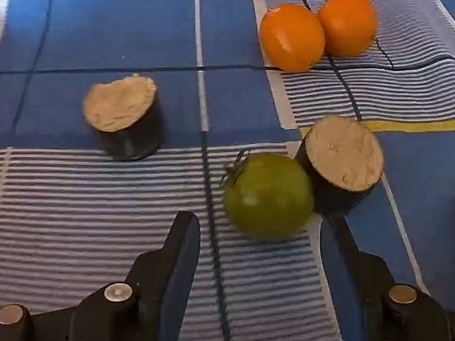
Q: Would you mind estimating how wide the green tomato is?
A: I'd say 0.03 m.
